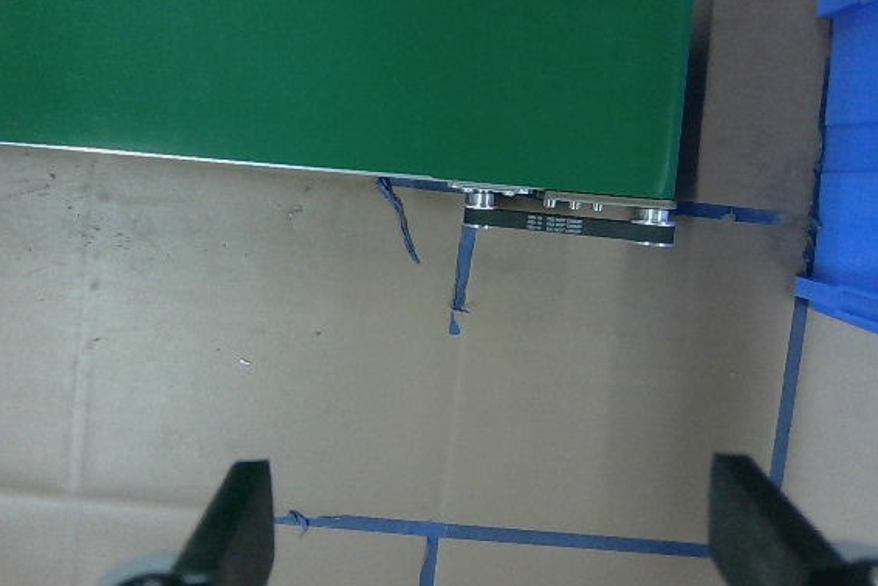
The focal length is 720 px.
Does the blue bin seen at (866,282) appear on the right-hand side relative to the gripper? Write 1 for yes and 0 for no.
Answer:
1
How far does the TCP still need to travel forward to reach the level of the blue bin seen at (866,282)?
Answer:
Around 27.4 centimeters forward.
